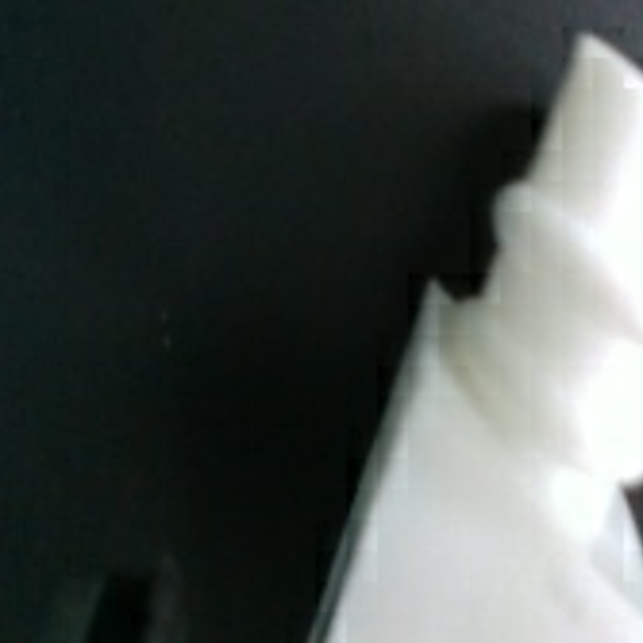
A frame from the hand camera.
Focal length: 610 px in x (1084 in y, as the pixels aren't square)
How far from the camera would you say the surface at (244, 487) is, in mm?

about 104mm

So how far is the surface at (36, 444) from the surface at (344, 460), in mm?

about 56mm

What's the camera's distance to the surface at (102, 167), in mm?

about 102mm

